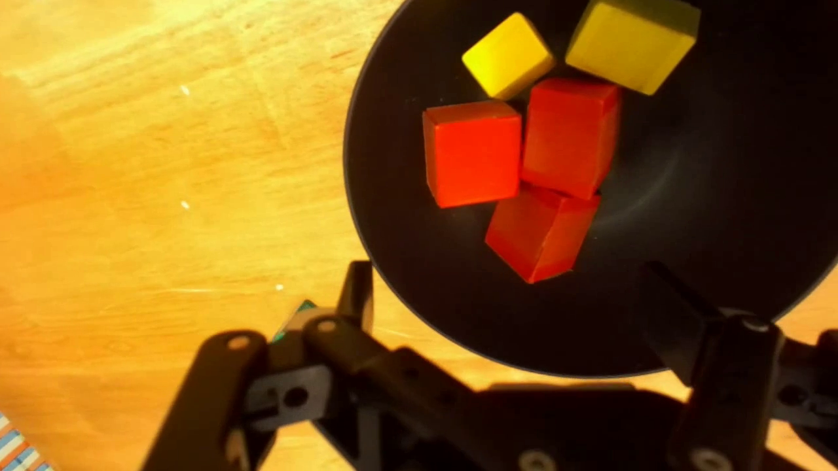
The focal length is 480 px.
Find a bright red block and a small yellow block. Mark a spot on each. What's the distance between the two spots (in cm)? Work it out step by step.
Bright red block: pixel (539, 224), depth ≈ 20.1 cm
Small yellow block: pixel (507, 59), depth ≈ 18.1 cm
Gap across the image ≈ 6.4 cm
Depth gap = 20.1 - 18.1 = 2.0 cm
Straight-line distance = √(gap across the image² + depth gap²) = √(6.4² + 2.0²) = 6.7 cm
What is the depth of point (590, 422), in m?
0.086
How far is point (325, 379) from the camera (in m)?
0.111
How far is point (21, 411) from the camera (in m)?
0.479
